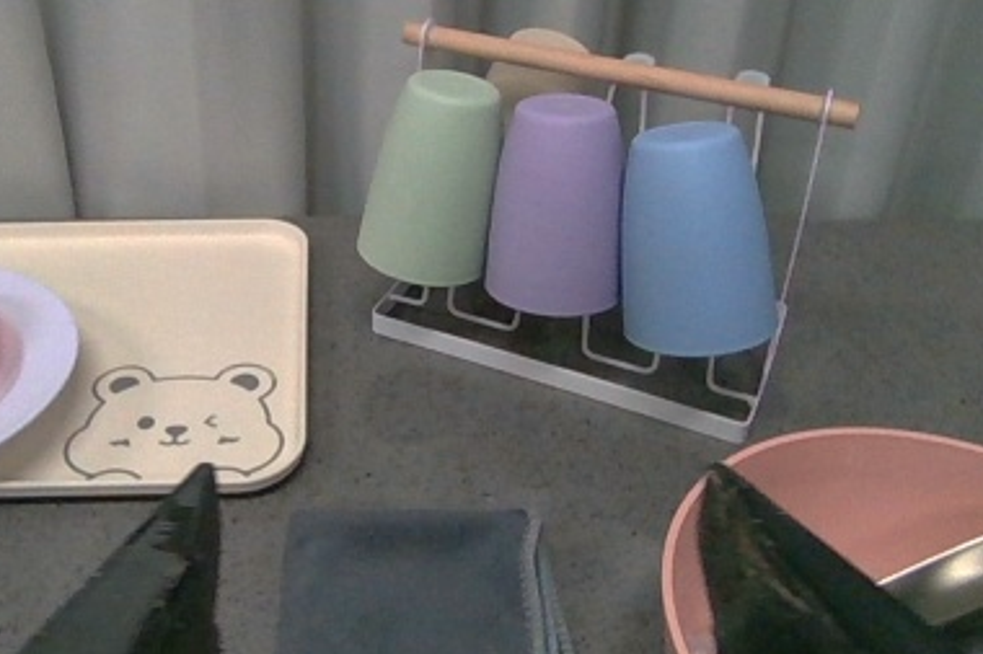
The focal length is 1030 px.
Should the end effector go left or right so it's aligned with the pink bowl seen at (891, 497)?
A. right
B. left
A
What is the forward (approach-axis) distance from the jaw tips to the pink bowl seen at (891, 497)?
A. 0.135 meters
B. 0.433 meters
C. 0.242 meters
C
